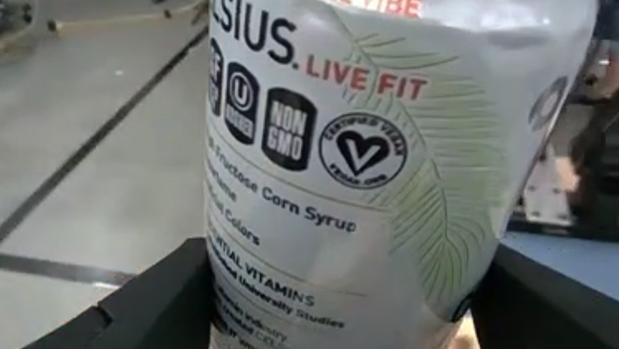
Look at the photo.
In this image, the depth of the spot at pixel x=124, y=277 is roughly 1.7 m.
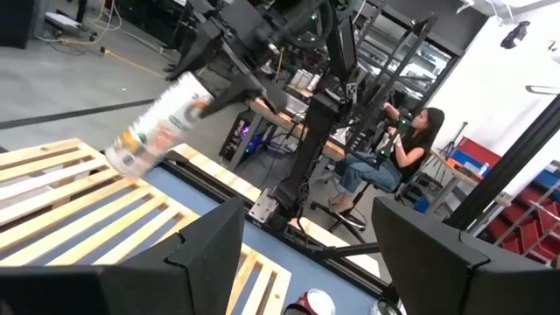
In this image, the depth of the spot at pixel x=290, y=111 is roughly 2.0 m.
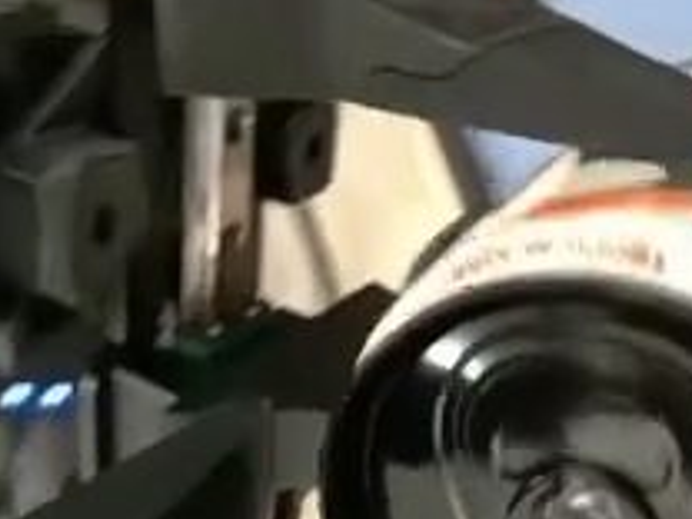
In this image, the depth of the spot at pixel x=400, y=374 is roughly 0.1 m.
